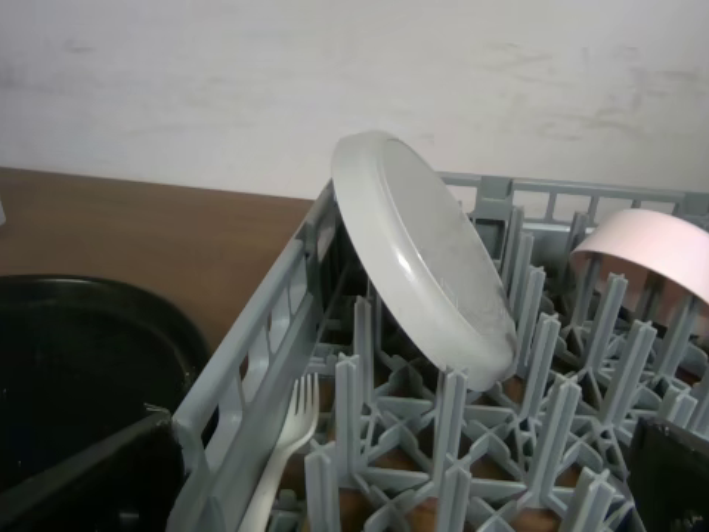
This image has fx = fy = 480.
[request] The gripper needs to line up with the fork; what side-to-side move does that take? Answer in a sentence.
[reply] I need to move sideways to line up with the fork, and the move is 6.4 cm left.
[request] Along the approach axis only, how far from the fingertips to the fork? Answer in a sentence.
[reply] The along-axis distance from the fingertips to the fork works out to 14.8 cm.
